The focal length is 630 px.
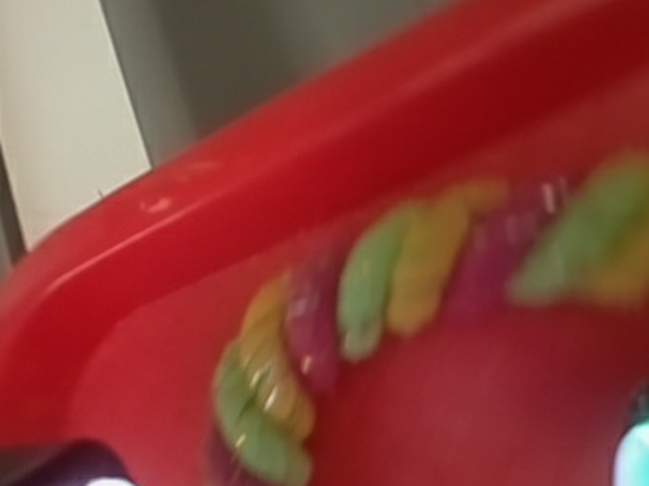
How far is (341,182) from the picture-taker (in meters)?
0.10

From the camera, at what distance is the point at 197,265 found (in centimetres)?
11.0

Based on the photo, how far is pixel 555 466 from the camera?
0.09 m

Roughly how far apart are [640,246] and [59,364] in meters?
0.10

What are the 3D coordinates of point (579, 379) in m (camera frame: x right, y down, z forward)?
(0.036, 0.019, 0.086)

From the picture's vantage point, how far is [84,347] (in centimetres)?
12.3

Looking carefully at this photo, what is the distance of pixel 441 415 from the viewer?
0.09 metres

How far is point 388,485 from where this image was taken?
96 millimetres

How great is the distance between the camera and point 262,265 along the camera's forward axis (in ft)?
0.35

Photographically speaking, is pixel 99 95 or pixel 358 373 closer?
pixel 358 373

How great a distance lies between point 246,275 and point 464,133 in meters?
0.04

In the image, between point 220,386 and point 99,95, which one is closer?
point 220,386

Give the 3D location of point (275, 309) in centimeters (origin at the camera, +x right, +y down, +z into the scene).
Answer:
(-0.8, 1.0, 9.8)

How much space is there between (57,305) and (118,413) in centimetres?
2.4

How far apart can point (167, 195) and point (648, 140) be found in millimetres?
73

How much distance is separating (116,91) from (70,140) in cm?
1.6

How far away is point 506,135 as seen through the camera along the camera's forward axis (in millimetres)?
91

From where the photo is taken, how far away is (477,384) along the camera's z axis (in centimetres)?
9.1

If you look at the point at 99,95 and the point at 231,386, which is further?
the point at 99,95

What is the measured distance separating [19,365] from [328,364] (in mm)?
62

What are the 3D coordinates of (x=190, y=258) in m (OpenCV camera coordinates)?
(-0.023, 0.003, 0.108)
